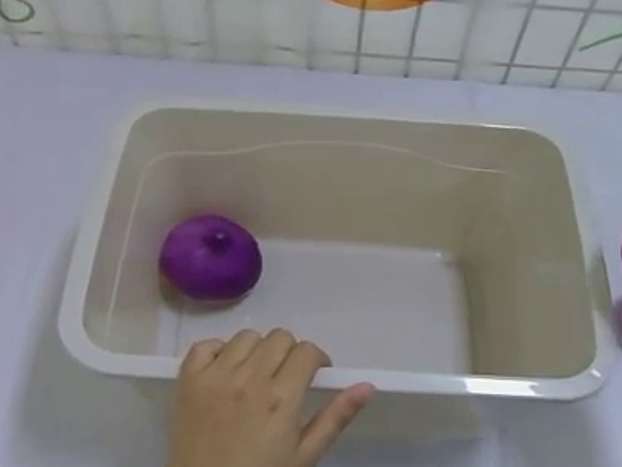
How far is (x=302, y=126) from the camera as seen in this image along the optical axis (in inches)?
23.84

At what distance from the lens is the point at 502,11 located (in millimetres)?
725

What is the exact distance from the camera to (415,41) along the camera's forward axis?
30.58 inches

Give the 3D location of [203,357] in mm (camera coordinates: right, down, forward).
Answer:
(-57, 74, 424)

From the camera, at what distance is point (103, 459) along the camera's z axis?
0.567 m

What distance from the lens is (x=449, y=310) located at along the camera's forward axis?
636 mm

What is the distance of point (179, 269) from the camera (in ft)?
2.058

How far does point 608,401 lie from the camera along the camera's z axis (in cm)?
60.5

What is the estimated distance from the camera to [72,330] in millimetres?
443

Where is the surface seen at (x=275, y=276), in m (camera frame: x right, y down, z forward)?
(-0.029, 0.039, 0.643)

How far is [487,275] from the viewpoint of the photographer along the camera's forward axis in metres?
0.639
